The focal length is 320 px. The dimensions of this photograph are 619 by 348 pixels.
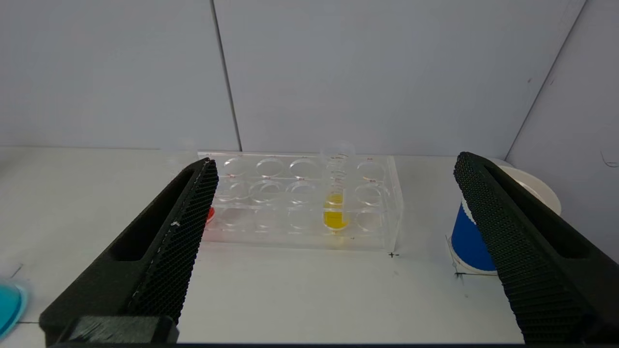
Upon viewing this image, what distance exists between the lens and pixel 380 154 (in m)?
0.473

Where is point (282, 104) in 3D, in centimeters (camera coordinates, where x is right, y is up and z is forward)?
(-4.0, 9.9, 42.6)

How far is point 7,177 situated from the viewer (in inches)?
17.43

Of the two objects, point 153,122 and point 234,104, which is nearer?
point 234,104

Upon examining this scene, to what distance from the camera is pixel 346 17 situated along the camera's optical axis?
13.80 inches

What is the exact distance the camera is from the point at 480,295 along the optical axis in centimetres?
30.5

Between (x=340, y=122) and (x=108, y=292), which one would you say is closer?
(x=108, y=292)

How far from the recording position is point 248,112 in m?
0.437

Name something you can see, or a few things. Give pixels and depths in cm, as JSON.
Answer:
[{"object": "yellow tube", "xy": [334, 216], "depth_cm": 32.1}]

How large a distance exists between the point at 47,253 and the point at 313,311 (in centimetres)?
30.2

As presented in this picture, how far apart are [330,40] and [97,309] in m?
0.363

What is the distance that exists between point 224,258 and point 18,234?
25.2 cm

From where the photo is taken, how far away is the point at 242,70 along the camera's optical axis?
0.397m

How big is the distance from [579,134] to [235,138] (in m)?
0.424

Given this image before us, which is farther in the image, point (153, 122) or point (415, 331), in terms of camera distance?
point (153, 122)

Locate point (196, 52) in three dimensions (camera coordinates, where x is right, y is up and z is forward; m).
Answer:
(-0.142, 0.154, 0.385)

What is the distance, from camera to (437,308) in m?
0.296

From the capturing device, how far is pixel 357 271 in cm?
32.6
